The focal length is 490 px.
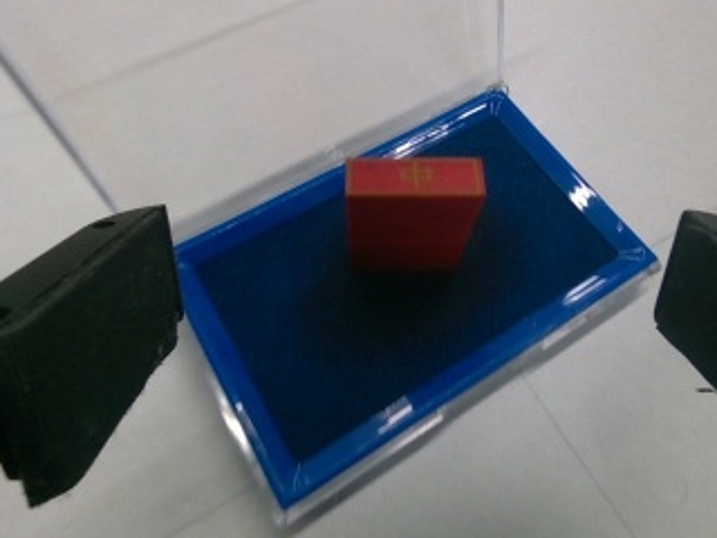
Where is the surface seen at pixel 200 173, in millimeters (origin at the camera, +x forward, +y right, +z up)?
(184, -58, 35)

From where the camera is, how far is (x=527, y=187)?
0.530ft

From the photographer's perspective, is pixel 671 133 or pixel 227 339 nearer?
pixel 227 339

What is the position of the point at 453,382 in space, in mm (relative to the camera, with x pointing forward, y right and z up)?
(134, 27, -32)

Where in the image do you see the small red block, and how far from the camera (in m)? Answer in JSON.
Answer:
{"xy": [415, 211], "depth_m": 0.122}

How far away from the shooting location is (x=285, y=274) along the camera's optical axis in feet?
0.493

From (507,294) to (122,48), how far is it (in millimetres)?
189

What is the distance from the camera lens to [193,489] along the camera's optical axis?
0.139 m

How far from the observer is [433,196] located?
116mm

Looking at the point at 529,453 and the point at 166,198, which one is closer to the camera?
the point at 529,453

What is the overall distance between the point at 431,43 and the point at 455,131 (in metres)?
0.063

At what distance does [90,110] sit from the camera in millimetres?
197

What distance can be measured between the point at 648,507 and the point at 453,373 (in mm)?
68

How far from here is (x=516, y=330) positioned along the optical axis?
140 mm

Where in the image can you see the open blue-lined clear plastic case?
[247, 370]

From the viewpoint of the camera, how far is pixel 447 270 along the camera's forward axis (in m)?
0.150

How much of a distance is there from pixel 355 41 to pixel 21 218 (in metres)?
0.147

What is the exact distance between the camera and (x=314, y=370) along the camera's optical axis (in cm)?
13.8

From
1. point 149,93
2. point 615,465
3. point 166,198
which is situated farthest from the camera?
point 149,93
